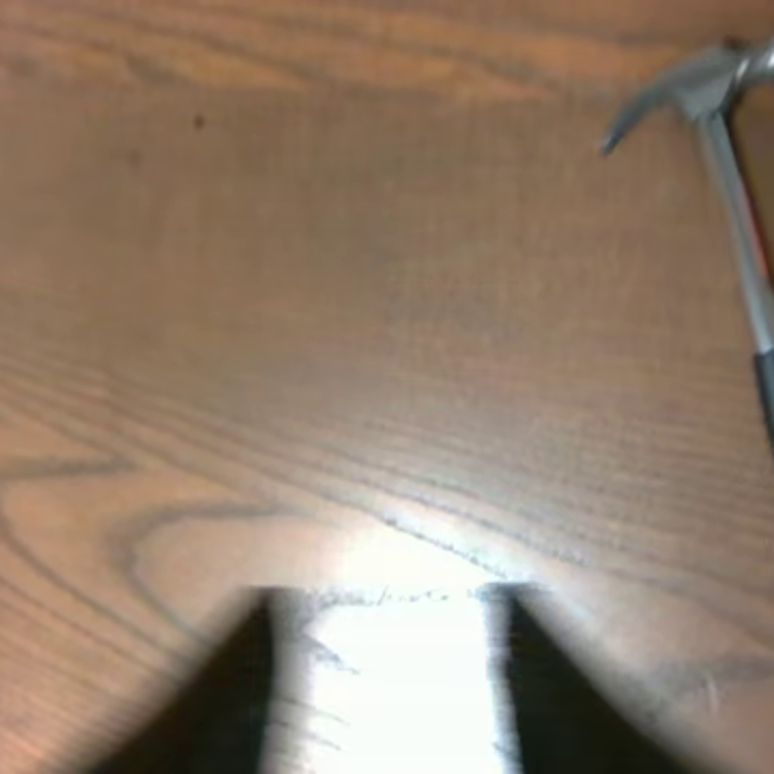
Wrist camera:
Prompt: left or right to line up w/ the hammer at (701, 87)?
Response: right

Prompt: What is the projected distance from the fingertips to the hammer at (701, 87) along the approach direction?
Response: 0.177 meters

